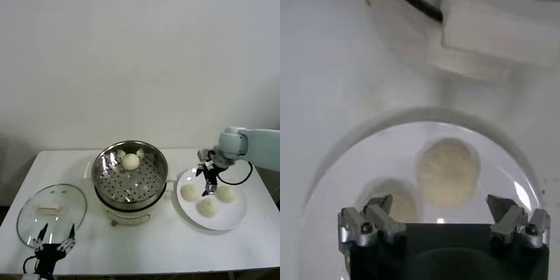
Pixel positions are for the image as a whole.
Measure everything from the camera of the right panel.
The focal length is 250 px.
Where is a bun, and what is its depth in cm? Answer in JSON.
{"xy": [447, 171], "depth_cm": 33.0}
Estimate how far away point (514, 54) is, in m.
0.162
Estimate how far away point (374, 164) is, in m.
0.315
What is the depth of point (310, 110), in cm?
32.6
